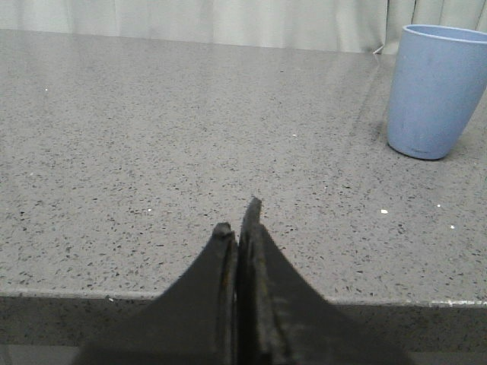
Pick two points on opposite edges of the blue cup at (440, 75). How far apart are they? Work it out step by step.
Actual size ≈ 12.2 cm
Endpoints: (426, 159), (449, 27)
Apparent size = √((449 - 426)² + (159 - 27)²) = 134 px
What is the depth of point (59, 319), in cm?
18.7
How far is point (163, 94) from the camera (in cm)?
45.9
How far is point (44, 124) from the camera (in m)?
0.357
